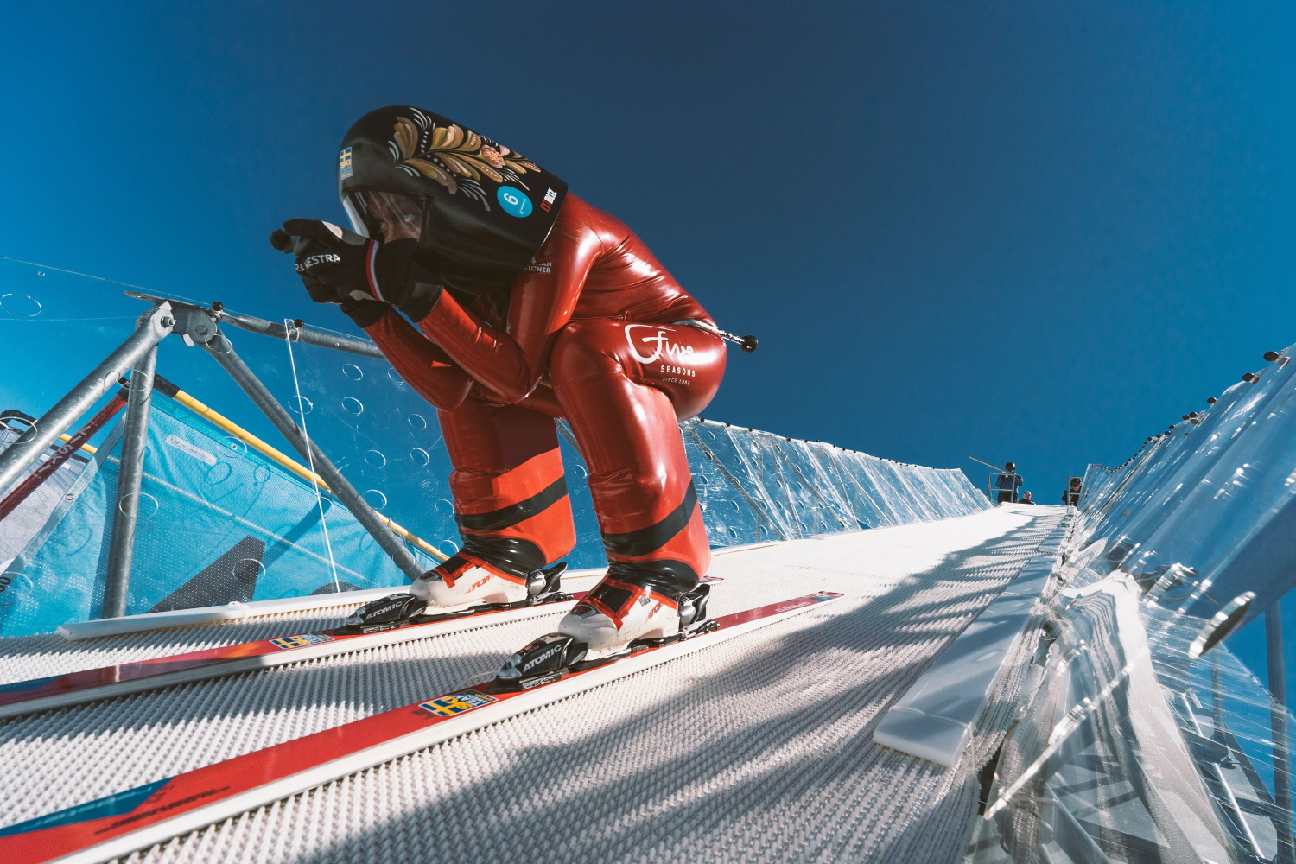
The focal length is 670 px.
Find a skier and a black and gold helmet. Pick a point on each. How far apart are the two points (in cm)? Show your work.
Skier: at (524, 363), depth ≈ 129.9 cm
Black and gold helmet: at (446, 196), depth ≈ 122.6 cm
Offset across the image ≈ 32.4 cm
Depth offset = 129.9 - 122.6 = 7.3 cm
Total distance = sqrt(offset across the image^2 + depth offset^2) = sqrt(32.4^2 + 7.3^2) = 33.2 cm
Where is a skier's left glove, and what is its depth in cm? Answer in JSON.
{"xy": [358, 270], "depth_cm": 114.6}
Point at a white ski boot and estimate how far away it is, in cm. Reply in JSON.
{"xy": [460, 594], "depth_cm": 145.3}
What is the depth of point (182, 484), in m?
1.81
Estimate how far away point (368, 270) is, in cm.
114.4
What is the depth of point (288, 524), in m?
2.04
